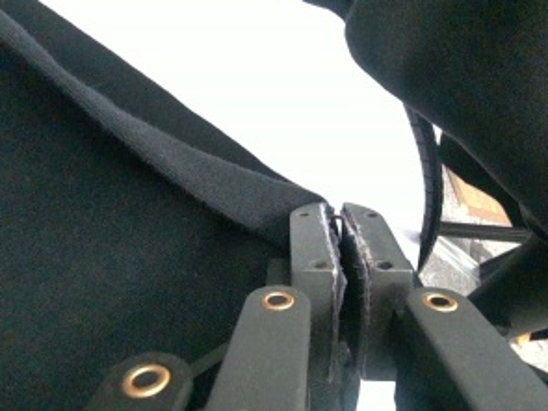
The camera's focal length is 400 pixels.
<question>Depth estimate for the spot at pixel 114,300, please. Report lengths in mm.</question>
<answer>It's about 137 millimeters away.</answer>
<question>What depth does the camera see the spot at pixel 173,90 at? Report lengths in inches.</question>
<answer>8.5 inches, roughly.</answer>
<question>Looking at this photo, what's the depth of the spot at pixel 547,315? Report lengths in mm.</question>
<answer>It's about 323 millimeters away.</answer>
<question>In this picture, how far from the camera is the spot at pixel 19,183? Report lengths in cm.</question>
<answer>Looks like 14.4 centimeters.</answer>
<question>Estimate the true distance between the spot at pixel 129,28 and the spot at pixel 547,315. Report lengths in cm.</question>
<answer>Straight line: 37.3 centimeters.</answer>
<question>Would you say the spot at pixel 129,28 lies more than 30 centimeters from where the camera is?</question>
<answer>No.</answer>
